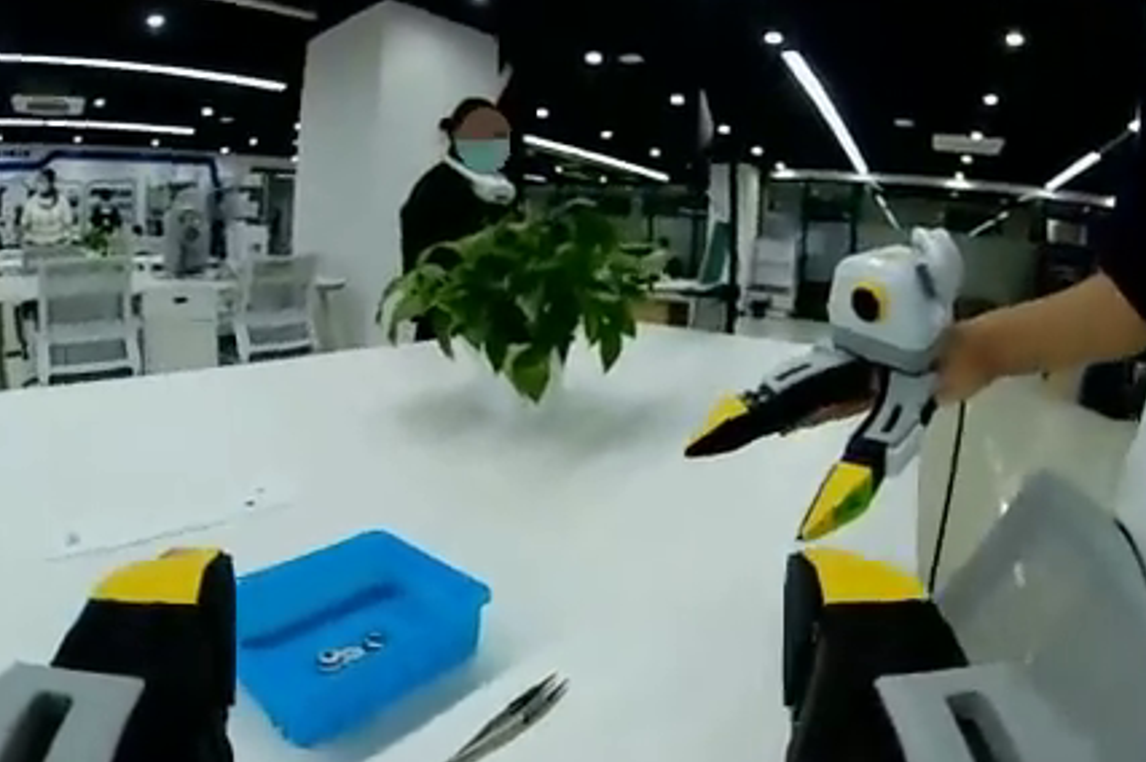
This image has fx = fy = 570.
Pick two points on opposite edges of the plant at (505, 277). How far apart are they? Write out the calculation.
Physical size: about 34.8 cm
Edge pixels: (435, 247), (635, 334)
Size in pixels = sqrt((635 - 435)^2 + (334 - 247)^2) = 218 px
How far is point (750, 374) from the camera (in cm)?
126.4
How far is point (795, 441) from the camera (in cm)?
78.9
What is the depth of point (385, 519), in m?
0.531
